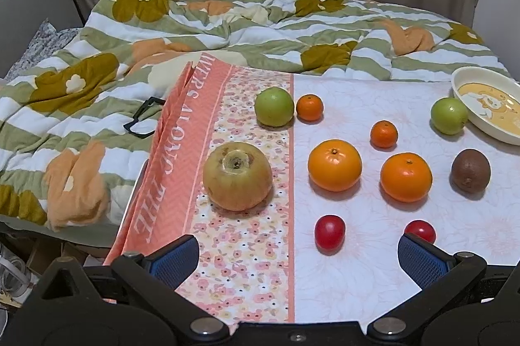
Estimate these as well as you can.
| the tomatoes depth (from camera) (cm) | 28.8 |
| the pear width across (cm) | 7.0 |
